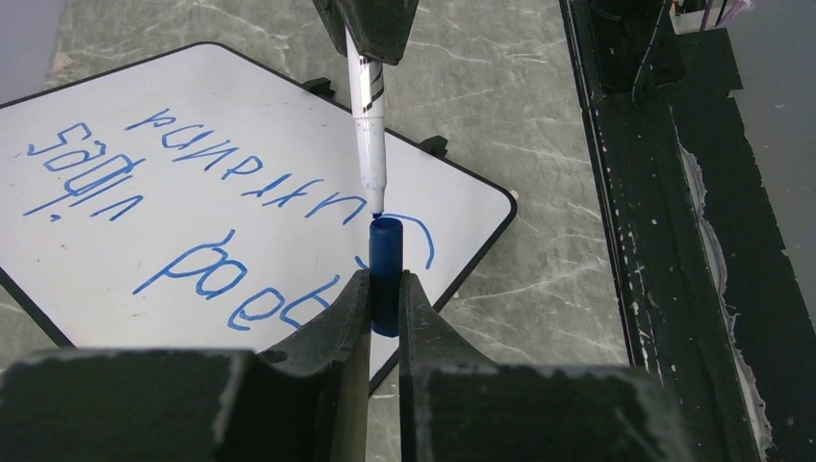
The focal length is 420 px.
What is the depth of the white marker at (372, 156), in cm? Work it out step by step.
Physical span ~ 4.7 cm
Endpoints: (364, 56), (378, 216)
Apparent span = sqrt((378 - 364)**2 + (216 - 56)**2) = 161 px
Distance = focal length * physical span / apparent span = 420 * 4.7 / 161 = 12.3 cm
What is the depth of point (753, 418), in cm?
29.6
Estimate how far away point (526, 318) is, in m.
0.354
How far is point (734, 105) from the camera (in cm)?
35.9
